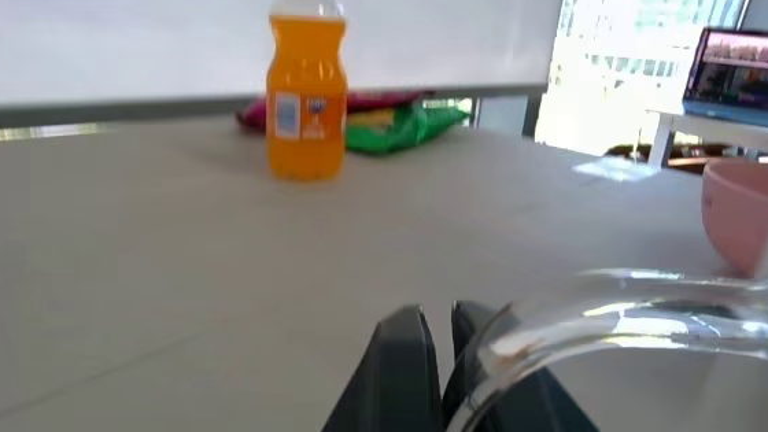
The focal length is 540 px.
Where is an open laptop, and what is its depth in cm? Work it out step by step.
Location: (763, 72)
Edge pixels: (747, 123), (758, 32)
Size in the image = sqrt((758 - 747)^2 + (123 - 32)^2) = 92 px
Real size: about 20.2 cm
Distance from the camera = focal length * real size / size in the image = 540 * 20.2 / 92 = 118.6 cm
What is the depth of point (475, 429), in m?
0.07
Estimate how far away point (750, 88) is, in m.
1.18
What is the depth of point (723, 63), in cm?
118.8
